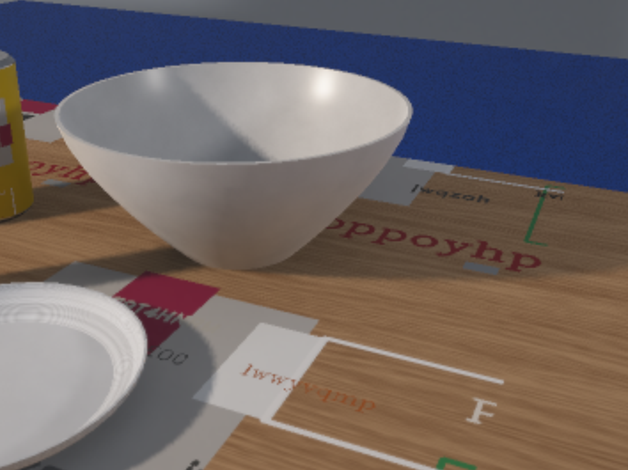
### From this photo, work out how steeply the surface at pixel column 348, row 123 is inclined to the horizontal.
58°

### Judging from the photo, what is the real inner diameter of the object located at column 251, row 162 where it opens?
9.1 in

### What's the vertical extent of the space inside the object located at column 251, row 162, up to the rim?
3.8 in

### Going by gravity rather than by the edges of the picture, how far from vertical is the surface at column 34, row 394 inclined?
90°

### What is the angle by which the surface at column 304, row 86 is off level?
67°

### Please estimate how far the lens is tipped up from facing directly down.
64°

